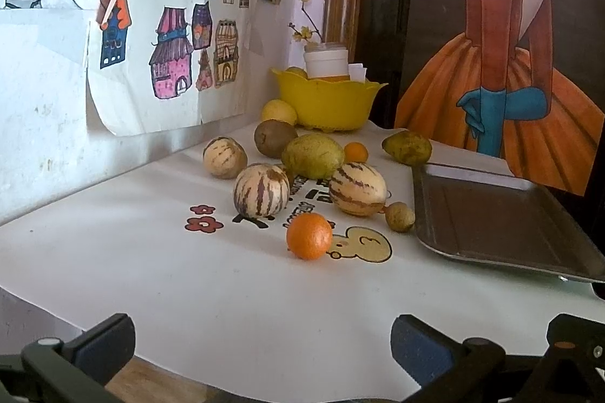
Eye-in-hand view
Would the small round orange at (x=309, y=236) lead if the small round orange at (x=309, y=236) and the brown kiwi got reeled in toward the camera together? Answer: Yes
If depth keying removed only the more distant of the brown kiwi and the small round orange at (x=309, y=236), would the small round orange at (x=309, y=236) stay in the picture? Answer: Yes
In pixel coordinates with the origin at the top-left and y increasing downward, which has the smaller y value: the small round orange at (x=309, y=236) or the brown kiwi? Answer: The brown kiwi
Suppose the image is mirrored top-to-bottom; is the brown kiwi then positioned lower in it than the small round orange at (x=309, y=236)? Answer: Yes
